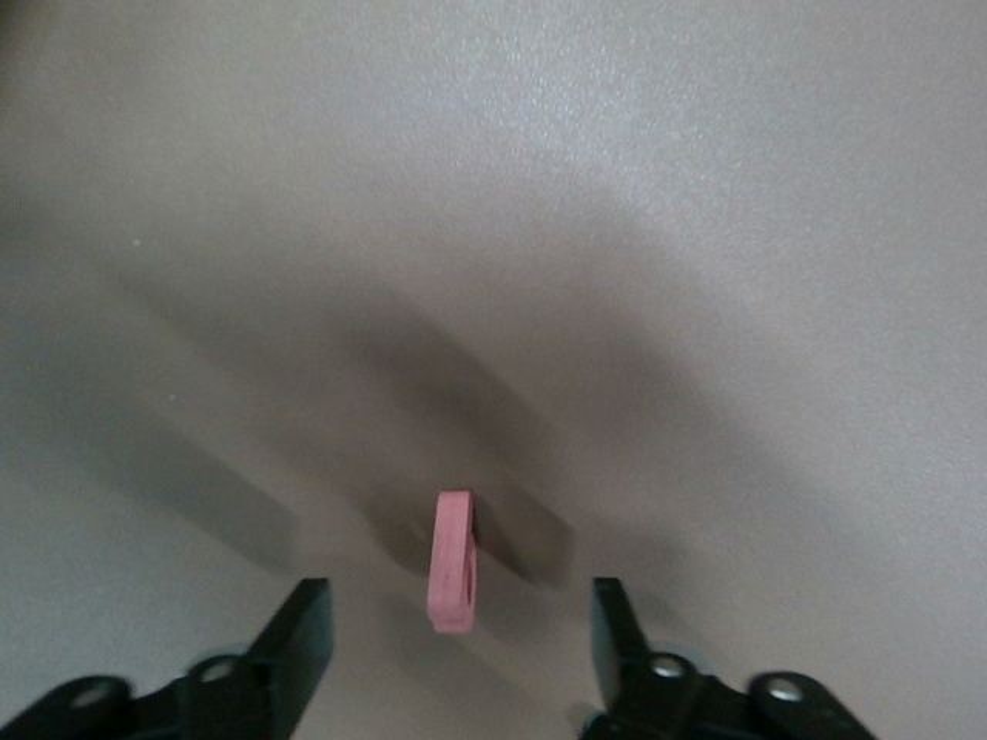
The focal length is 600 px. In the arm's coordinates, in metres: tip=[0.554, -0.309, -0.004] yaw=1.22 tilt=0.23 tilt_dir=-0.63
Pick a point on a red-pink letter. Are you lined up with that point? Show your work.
Red-pink letter: pixel (454, 563)
Spot straight below the gripper: (460, 602)
Gap right in the image ≈ 0.001 m
Gap up in the image ≈ 0.024 m
Image right, in the arm's axes = (cos(yaw), sin(yaw)) = (cos(1.22), sin(1.22)) = (0.344, 0.939)
Image up, in the arm's axes = (-sin(yaw), cos(yaw)) = (-0.939, 0.344)
Move = gap right * image right + gap up * image up = 0.001 * (0.344, 0.939) + 0.024 * (-0.939, 0.344) = (-0.022, 0.009) m
Target = tip + move = (0.554, -0.309) + (-0.022, 0.009) = (0.532, -0.300) m
Distance to move = sqrt((-0.022)^2 + 0.009^2) = 0.024 m
Lined up (within 0.02 m)? 0.024 >= 0.02, so no
